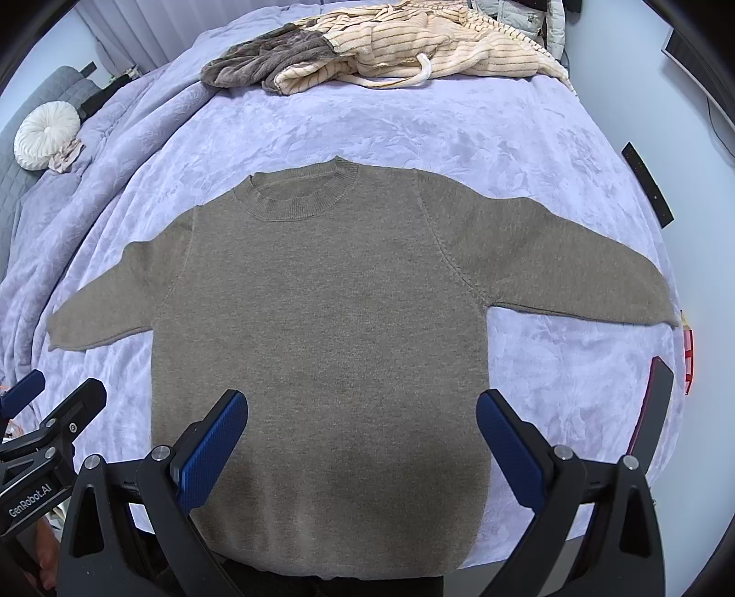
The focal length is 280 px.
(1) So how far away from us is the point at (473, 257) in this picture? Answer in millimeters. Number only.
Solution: 293
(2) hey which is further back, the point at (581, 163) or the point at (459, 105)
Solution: point at (459, 105)
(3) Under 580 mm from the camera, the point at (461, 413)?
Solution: yes
